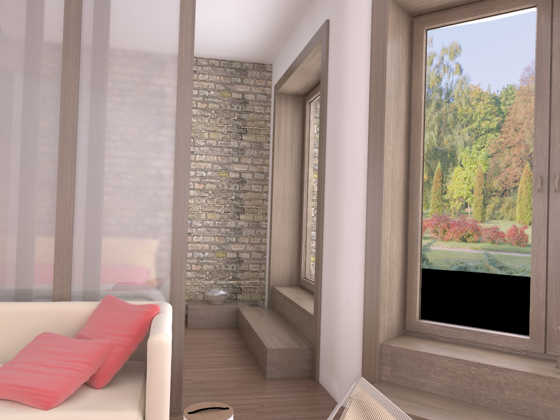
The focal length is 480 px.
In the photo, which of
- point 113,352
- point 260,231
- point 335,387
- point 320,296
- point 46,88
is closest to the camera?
point 113,352

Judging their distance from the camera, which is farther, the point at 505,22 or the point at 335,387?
the point at 335,387

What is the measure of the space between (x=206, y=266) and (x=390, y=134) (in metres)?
3.41

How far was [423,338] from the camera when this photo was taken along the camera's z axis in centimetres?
335

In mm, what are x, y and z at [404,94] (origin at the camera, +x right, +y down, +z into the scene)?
(881, -812, 3419)

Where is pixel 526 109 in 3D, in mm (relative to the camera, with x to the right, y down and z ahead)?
(1539, -625, 3023)

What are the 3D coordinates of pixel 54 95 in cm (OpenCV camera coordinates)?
(-141, -71, 304)

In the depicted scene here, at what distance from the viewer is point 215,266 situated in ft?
19.7

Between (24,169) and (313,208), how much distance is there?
3.05 meters

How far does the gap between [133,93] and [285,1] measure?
6.51ft

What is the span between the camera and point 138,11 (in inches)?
122

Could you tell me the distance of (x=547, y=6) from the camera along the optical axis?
2.96m

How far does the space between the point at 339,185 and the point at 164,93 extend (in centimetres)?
136

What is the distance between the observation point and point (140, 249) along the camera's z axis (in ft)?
10.1

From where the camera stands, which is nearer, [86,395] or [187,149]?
[86,395]

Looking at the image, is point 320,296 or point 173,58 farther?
point 320,296

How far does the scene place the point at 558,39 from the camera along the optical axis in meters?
2.92

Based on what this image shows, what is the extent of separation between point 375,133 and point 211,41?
299 centimetres

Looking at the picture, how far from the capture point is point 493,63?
315 cm

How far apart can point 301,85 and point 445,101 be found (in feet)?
7.62

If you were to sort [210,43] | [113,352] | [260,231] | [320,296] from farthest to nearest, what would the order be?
1. [260,231]
2. [210,43]
3. [320,296]
4. [113,352]

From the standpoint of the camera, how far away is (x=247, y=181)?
240 inches

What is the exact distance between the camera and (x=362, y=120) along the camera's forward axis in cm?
331
